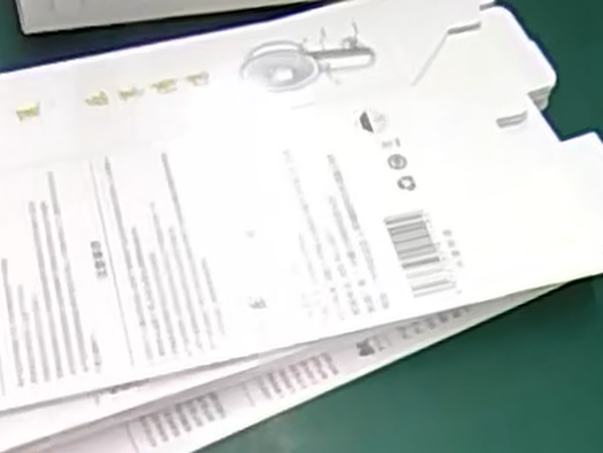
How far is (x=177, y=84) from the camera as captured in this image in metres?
0.374

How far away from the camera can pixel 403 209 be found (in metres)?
0.348

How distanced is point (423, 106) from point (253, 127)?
0.063 meters

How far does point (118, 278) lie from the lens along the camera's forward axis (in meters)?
0.330

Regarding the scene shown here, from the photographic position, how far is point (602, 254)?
0.342 metres

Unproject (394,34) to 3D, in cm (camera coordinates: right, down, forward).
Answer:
(3.6, -7.4, 39.4)

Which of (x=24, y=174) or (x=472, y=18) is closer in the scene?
(x=24, y=174)

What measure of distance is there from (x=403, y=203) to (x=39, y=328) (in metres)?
0.130

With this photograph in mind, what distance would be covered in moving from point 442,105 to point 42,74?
14.9 centimetres

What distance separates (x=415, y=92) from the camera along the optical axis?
37.7cm

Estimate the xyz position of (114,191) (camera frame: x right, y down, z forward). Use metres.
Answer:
(-0.065, -0.012, 0.348)

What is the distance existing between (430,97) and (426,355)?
9.9cm

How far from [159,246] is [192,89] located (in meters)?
0.069

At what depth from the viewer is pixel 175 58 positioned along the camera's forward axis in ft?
1.253

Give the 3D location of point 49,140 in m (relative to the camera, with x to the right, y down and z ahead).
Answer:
(-0.089, -0.030, 0.352)

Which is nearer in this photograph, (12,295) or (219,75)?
(12,295)

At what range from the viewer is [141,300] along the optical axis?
327mm

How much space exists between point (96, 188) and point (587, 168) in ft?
0.572

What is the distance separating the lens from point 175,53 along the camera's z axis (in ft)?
1.261

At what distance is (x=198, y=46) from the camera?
0.388m

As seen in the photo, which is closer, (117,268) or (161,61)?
(117,268)
